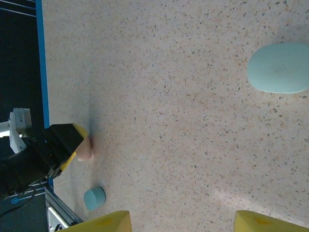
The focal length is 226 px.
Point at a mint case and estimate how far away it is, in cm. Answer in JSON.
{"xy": [283, 68], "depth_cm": 18.6}
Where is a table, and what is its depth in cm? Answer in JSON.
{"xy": [166, 84], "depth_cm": 31.2}
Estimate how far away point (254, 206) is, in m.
0.247
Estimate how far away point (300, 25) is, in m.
0.195
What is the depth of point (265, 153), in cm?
23.2
